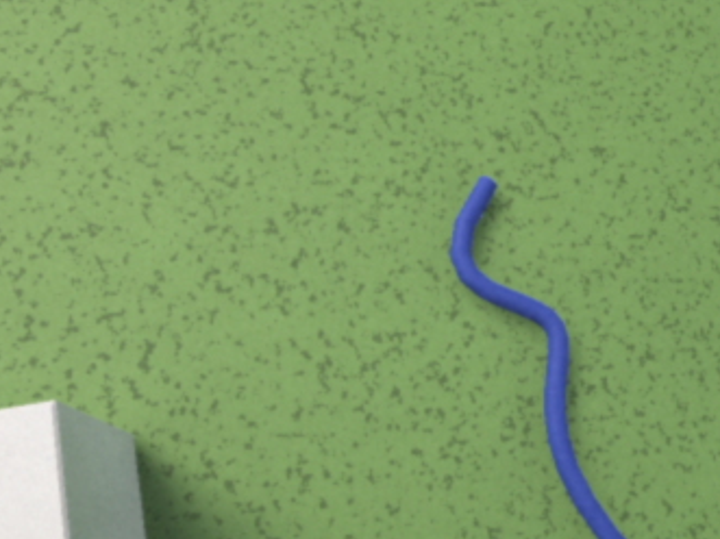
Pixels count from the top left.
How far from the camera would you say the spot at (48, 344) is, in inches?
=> 8.9 inches.
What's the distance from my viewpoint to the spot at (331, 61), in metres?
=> 0.259 metres.
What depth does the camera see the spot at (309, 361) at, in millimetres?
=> 225 millimetres.
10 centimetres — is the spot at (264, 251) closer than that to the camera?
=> No.
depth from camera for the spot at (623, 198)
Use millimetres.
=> 247 millimetres.
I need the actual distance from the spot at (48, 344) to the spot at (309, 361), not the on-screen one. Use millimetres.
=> 71 millimetres.
